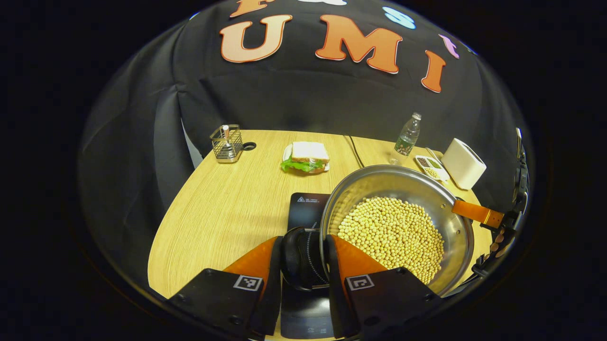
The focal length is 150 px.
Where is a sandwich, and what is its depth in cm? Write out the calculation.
Position in the image: (308, 159)
Edges: (289, 156), (328, 158)
Size in pixels = sqrt((328 - 289)^2 + (158 - 156)^2) = 39 px
Real size ≈ 11.3 cm
Depth = focal length * real size / size in pixels = 150 * 11.3 / 39 = 43.5 cm
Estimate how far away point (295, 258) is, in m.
0.106
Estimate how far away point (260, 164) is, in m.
0.464
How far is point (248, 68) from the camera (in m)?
0.446
